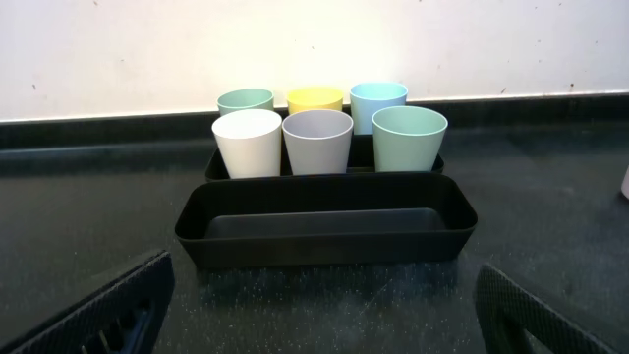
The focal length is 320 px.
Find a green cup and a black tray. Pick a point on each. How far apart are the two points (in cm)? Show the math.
Green cup: at (405, 148), depth ≈ 31.7 cm
Black tray: at (396, 216), depth ≈ 33.0 cm
Gap across the image ≈ 6.9 cm
Depth gap = 33.0 - 31.7 = 1.3 cm
Straight-line distance = sqrt(gap across the image^2 + depth gap^2) = sqrt(6.9^2 + 1.3^2) = 7.0 cm
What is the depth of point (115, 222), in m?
0.351
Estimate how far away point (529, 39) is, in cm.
42.8
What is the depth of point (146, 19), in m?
0.425
